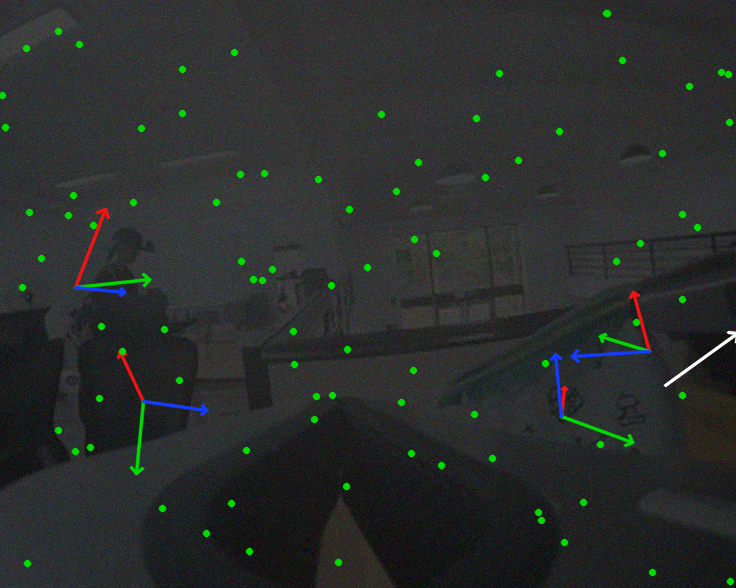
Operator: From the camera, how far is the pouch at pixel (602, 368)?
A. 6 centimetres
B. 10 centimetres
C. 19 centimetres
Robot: C. 19 centimetres
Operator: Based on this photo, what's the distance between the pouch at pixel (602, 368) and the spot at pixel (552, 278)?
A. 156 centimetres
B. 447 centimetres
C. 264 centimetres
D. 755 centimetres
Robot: D. 755 centimetres
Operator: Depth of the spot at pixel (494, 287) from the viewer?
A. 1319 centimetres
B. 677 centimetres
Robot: B. 677 centimetres
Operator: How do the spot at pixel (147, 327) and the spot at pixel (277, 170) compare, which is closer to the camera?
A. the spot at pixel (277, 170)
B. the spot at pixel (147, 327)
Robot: B. the spot at pixel (147, 327)
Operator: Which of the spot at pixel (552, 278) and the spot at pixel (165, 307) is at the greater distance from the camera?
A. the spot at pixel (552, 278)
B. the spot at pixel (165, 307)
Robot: A. the spot at pixel (552, 278)
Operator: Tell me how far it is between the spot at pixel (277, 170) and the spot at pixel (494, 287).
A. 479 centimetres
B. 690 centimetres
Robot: A. 479 centimetres
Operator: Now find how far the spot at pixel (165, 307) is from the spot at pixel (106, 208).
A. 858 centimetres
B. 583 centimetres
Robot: B. 583 centimetres
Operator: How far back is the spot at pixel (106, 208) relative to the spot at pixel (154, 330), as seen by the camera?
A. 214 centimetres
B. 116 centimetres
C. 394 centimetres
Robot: C. 394 centimetres
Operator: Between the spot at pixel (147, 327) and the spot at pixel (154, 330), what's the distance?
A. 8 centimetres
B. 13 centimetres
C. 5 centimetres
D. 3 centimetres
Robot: D. 3 centimetres
